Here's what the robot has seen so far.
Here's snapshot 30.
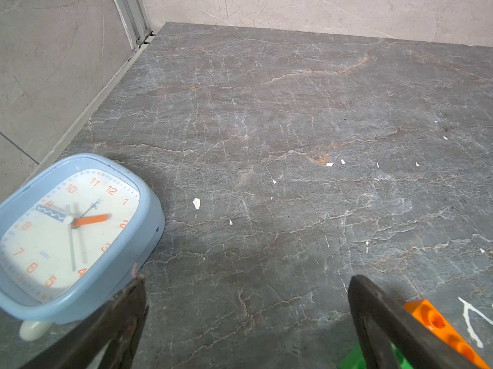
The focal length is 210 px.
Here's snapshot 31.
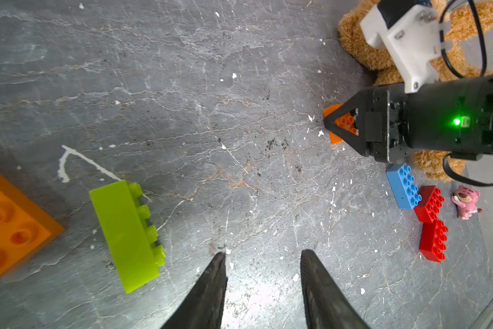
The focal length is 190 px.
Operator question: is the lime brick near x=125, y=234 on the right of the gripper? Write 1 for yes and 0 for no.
0
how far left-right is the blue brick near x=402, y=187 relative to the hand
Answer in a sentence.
The side-to-side move that centers the gripper on the blue brick near x=402, y=187 is 8.7 inches to the right.
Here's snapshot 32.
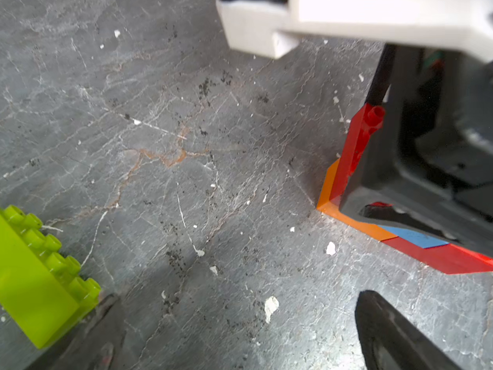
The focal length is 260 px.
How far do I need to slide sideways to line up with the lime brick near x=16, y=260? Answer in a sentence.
Lining my fingers up with the lime brick near x=16, y=260 takes a sideways move of 4.0 inches to the left.
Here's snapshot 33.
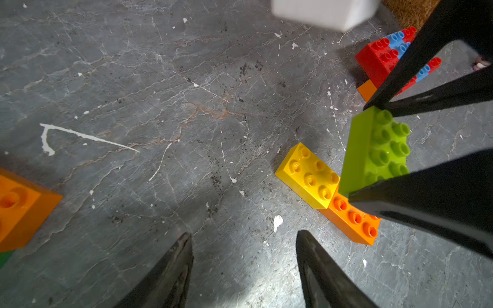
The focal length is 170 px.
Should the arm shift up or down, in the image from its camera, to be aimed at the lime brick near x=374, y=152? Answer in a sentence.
As shown by the wrist cam, the gripper reaches the lime brick near x=374, y=152 in aim by moving up.
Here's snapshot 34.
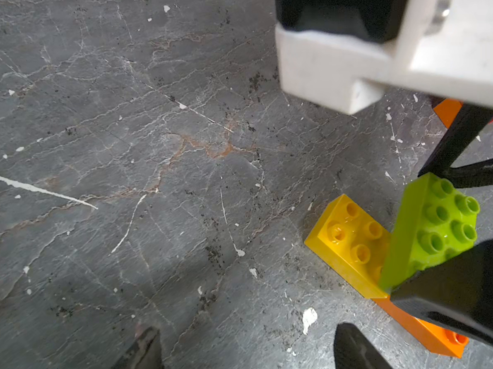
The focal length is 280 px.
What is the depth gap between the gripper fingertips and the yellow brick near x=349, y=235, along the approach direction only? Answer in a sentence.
In the pointing direction, the distance still to close between the jaws and the yellow brick near x=349, y=235 is 2.5 inches.
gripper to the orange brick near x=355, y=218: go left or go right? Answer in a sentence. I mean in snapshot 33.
To reach the orange brick near x=355, y=218, the hand has to go right.
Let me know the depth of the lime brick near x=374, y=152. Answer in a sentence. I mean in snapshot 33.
The distance between the lens and the lime brick near x=374, y=152 is 4.4 inches.
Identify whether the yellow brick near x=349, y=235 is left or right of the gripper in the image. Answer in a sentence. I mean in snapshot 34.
To center on the yellow brick near x=349, y=235, the arm must translate right.
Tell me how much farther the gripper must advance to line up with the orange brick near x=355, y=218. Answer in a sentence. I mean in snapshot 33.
The approach-axis offset between the TCP and the orange brick near x=355, y=218 is 1.8 inches.
